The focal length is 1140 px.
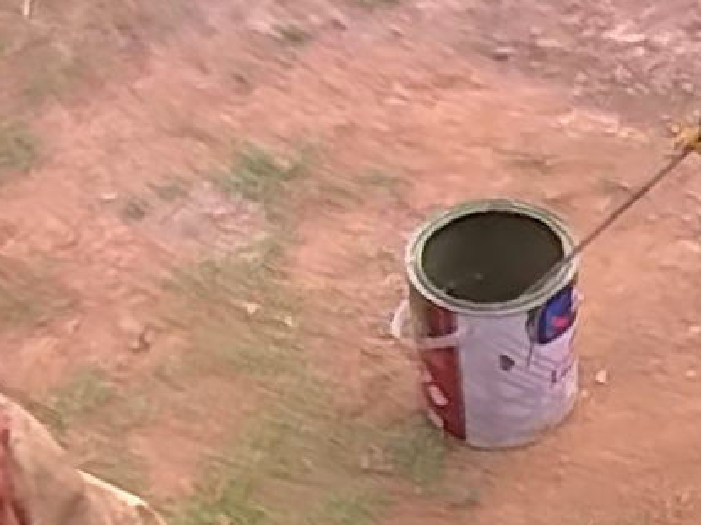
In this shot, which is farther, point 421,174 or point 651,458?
point 421,174

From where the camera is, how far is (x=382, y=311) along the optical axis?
1.323m

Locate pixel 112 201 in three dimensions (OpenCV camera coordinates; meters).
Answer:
(-0.312, -0.079, 1.571)

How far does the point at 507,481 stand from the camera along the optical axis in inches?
44.00

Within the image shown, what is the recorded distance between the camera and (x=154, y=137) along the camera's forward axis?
5.483 feet

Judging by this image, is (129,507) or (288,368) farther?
(288,368)

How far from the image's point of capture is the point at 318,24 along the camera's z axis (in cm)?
180.1

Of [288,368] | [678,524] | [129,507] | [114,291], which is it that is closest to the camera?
[129,507]

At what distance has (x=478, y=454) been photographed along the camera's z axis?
114.0 cm

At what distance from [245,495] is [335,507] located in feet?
0.313

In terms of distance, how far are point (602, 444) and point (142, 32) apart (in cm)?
108.5

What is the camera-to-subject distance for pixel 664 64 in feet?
5.161

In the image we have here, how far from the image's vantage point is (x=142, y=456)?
1235mm

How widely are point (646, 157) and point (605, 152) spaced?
5.3 centimetres

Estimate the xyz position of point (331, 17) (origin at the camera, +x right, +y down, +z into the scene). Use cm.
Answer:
(-2.6, -37.8, 181.0)

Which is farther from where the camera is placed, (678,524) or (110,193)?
(110,193)

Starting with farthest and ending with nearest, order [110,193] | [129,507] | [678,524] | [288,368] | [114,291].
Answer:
[110,193] > [114,291] > [288,368] > [678,524] > [129,507]

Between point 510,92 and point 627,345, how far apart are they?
0.510 meters

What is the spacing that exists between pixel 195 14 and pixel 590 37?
2.121ft

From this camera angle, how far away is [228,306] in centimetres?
136.4

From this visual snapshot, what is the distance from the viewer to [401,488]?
1130 mm

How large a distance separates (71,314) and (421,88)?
57.0cm

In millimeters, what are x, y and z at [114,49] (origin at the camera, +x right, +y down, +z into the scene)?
(-363, -329, 1856)
